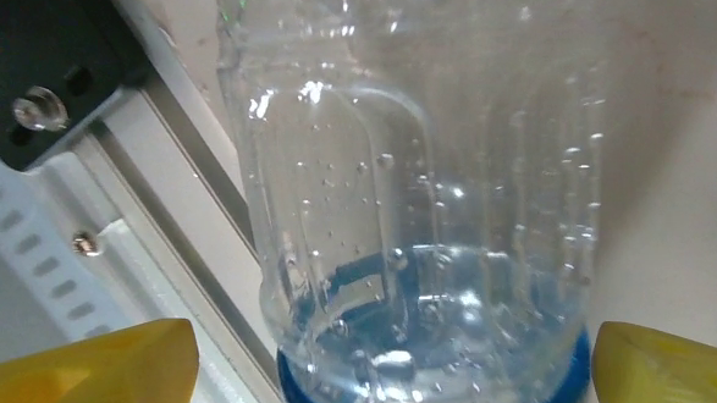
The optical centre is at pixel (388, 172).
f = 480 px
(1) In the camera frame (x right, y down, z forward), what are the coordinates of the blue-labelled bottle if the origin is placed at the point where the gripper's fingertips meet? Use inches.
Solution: (0.1, -2.4, 0.5)
